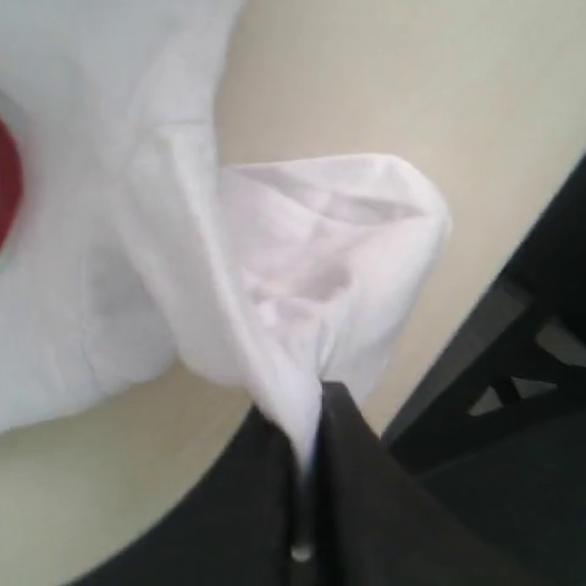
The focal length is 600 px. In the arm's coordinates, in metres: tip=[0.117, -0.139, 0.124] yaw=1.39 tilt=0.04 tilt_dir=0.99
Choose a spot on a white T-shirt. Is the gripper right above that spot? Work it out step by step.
White T-shirt: at (316, 243)
Spot straight below the gripper: (293, 231)
Error right in the image ≈ 0.009 m
Error up in the image ≈ -0.004 m
Image right, in the arm's axes = (cos(yaw), sin(yaw)) = (cos(1.39), sin(1.39)) = (0.180, 0.984)
Image up, in the arm's axes = (-sin(yaw), cos(yaw)) = (-0.984, 0.180)
Move = error right × image right + error up × image up = 0.009 × (0.180, 0.984) + (-0.004) × (-0.984, 0.180) = (0.006, 0.008) m
Target = tip + move = (0.117, -0.139) + (0.006, 0.008) = (0.123, -0.131) m
Length of the move = √(0.006² + 0.008²) = 0.010 m
Lined up (within 0.02 m)? 0.010 < 0.02, so yes
